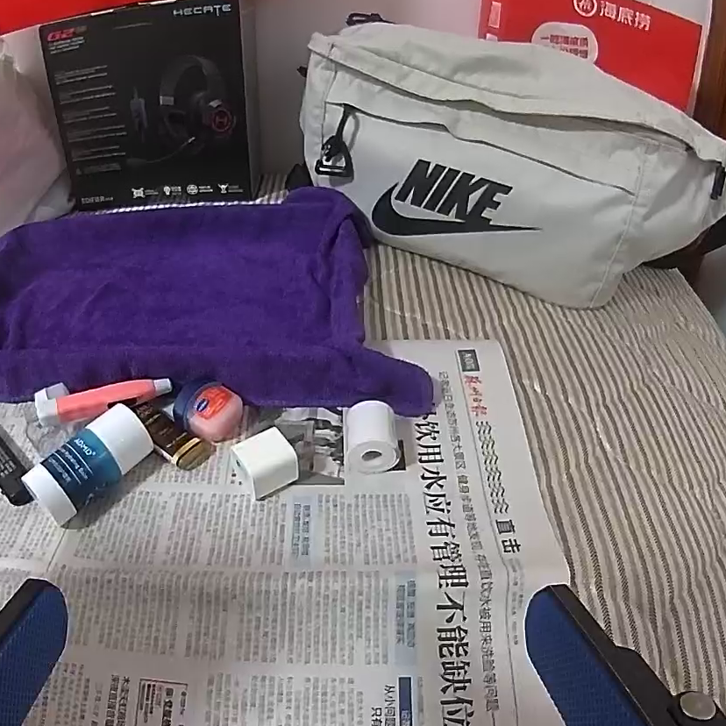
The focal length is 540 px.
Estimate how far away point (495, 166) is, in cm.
36.7
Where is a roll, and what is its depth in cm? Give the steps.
Pixel: (372, 441)
Edges: (370, 400), (373, 473)
Size in the image = √((373 − 370)² + (473 − 400)²) = 73 px
Physical size ≈ 4.1 cm
Distance from the camera = focal length × physical size / size in the image = 540 × 4.1 / 73 = 30.3 cm
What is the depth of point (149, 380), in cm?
33.7
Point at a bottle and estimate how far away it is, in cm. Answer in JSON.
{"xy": [94, 461], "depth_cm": 28.2}
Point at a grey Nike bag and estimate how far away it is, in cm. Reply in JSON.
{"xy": [517, 164], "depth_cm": 35.9}
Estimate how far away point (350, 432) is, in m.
0.303
